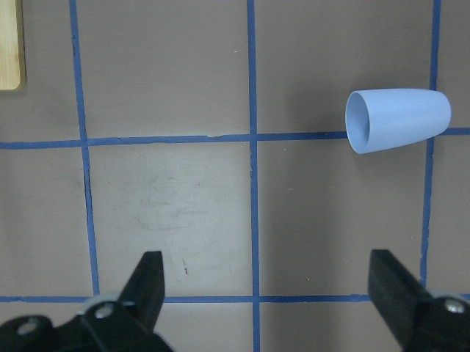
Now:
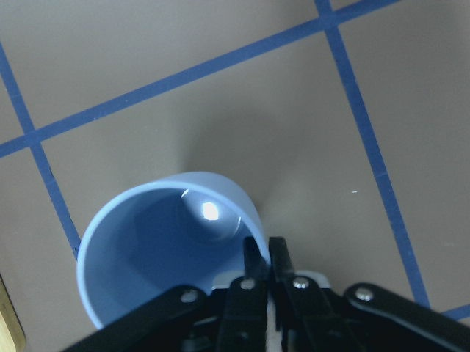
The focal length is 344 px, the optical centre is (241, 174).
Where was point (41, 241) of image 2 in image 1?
[55, 25]
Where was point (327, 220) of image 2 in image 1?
[217, 62]
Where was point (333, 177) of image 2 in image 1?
[227, 38]
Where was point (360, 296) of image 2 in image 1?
on the gripper
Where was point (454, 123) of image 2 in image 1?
[296, 29]
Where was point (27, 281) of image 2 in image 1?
[39, 46]
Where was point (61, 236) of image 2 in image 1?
[68, 25]
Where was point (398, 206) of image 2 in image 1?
[256, 65]
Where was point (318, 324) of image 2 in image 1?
on the gripper
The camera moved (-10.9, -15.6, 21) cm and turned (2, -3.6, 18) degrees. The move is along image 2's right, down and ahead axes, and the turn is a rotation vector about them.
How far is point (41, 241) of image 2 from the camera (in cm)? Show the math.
In image 1: (55, 25)
Lens distortion: small
With the camera's turn undone = (55, 25) rotated by (-2, 3.6, -18) degrees = (51, 102)
Shift in y = 102 - 241 = -139 px
Pixels from centre = 102 - 174 = -72 px
Depth = (focal length * move down - pixels from centre * move ahead) / shift = (344 * (-15.6) - (-72) * 21) / (-139) = (-5366.4 - (-1512)) / (-139) = -3854.4 / (-139) = 27.7 cm
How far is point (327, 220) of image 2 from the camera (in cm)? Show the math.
In image 1: (217, 62)
Lens distortion: small
With the camera's turn undone = (217, 62) rotated by (-2, 3.6, -18) degrees = (207, 85)
Shift in y = 85 - 220 = -135 px
Pixels from centre = 85 - 174 = -89 px
Depth = (focal length * move down - pixels from centre * move ahead) / shift = (344 * (-15.6) - (-89) * 21) / (-135) = (-5366.4 - (-1869)) / (-135) = -3497.4 / (-135) = 25.9 cm
